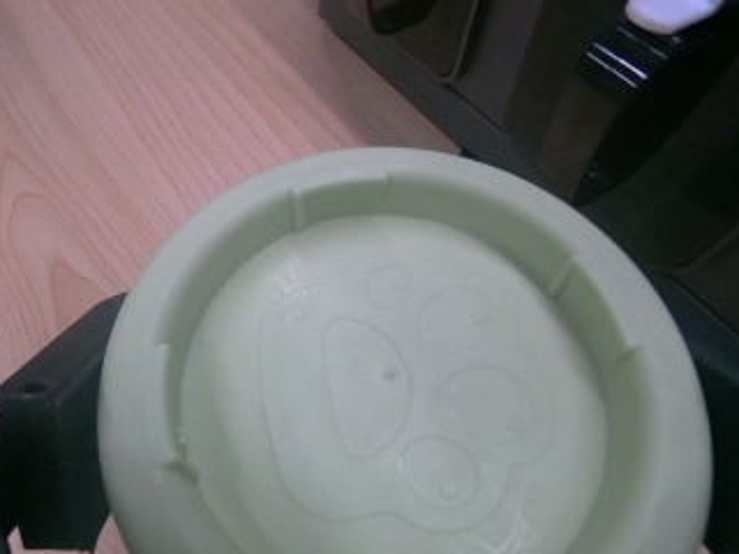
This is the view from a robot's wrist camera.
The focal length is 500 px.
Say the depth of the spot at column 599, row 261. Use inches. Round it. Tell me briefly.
About 3 in from the camera.

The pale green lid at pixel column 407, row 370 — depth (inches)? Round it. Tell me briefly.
3 in from the camera.

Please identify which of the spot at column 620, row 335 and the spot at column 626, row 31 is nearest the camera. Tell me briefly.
Should be the spot at column 620, row 335.

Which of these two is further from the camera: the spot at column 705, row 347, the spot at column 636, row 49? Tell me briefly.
the spot at column 636, row 49

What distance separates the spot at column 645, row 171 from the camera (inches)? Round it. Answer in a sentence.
It's 6 in away.

